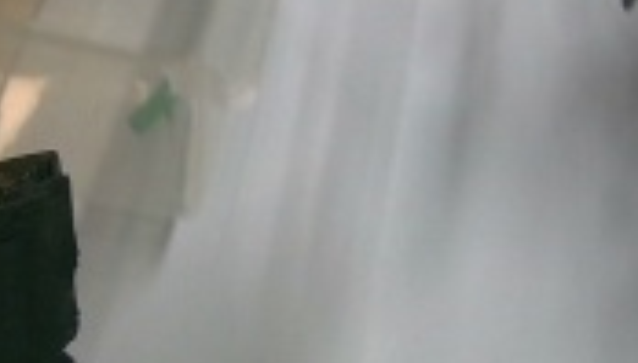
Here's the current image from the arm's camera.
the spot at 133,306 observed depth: 24.5 cm
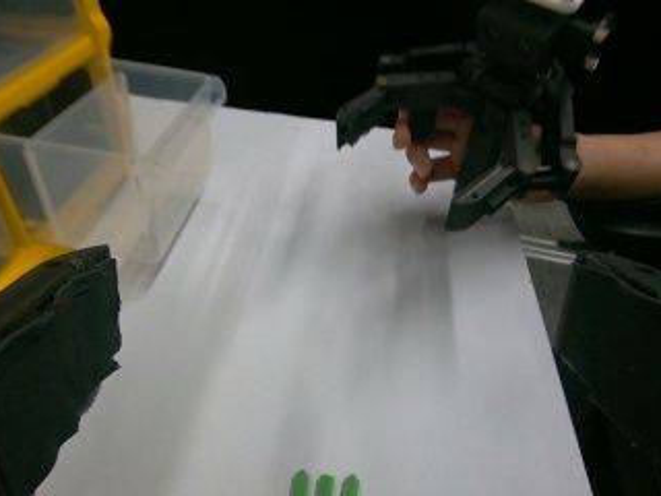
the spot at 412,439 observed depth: 24.5 cm
